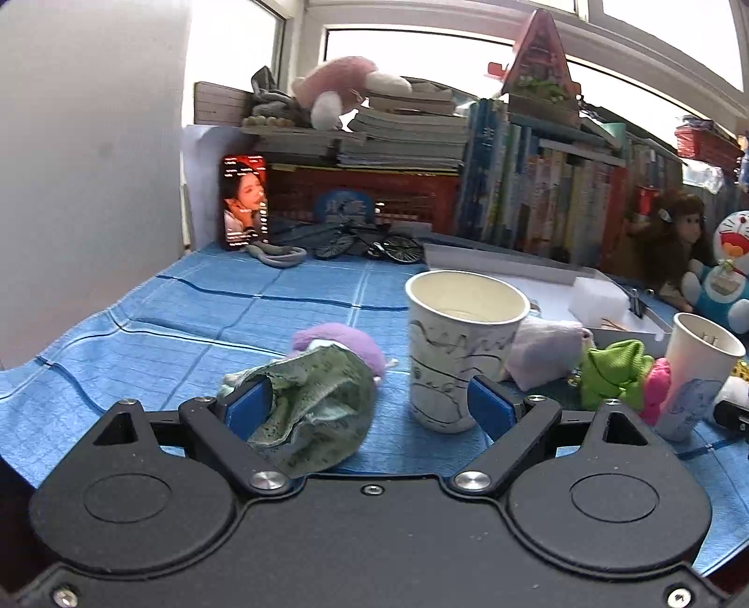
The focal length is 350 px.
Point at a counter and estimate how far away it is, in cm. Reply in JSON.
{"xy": [187, 337], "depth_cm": 28.4}
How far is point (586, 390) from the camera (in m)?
0.223
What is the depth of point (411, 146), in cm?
54.9
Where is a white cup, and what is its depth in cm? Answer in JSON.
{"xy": [461, 356], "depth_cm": 18.7}
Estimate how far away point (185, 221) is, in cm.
47.0
